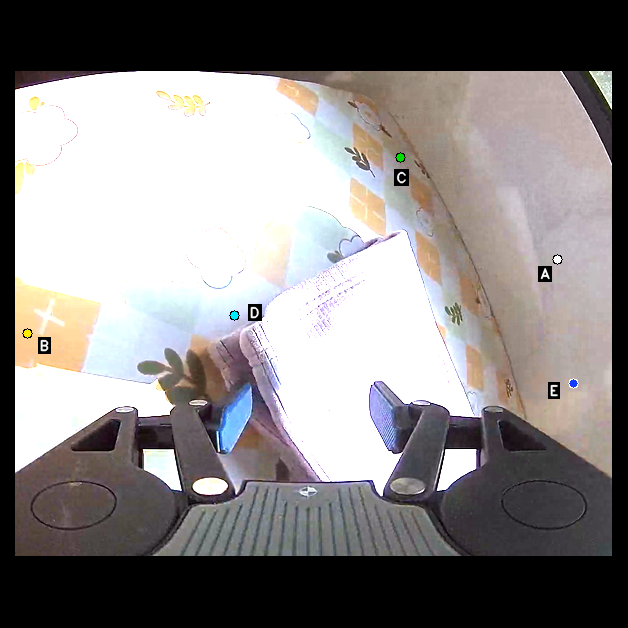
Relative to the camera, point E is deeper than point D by 22.8 cm.
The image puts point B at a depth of 12.8 cm.
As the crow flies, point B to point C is 49.2 cm.
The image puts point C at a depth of 45.1 cm.
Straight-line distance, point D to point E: 56.4 cm.
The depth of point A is 40.8 cm.
